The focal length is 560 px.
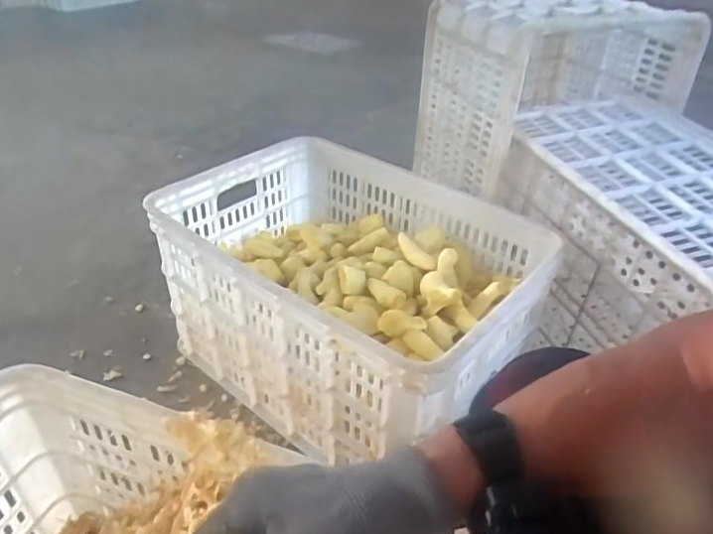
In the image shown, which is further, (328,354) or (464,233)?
(464,233)

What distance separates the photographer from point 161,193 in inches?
32.17

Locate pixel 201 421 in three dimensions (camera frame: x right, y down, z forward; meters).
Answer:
(-0.134, 0.133, 0.481)

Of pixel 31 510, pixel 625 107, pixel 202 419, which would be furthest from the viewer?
pixel 625 107

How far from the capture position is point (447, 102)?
40.79 inches

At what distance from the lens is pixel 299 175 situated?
104.3cm

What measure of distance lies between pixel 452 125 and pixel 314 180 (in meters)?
0.279

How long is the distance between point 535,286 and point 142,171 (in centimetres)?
118.8

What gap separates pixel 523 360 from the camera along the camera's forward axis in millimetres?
383

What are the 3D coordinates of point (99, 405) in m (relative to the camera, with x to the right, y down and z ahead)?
(-0.235, 0.127, 0.509)

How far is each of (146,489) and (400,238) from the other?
0.490 meters

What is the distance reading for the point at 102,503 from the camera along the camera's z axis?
0.629m

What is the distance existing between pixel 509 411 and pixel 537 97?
1162 millimetres

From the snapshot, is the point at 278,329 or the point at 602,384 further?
the point at 278,329

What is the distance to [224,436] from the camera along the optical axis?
47.0 centimetres

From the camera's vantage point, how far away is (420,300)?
785 millimetres

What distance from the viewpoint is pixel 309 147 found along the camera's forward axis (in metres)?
1.024

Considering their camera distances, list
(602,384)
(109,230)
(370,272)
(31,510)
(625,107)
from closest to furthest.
(602,384) → (31,510) → (370,272) → (625,107) → (109,230)

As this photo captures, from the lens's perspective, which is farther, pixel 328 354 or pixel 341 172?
pixel 341 172

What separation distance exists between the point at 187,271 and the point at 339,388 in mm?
296

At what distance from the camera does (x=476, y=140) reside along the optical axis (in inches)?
37.62

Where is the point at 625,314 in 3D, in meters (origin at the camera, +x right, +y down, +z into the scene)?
(0.347, 0.061, 0.721)

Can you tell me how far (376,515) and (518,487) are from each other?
6.7cm
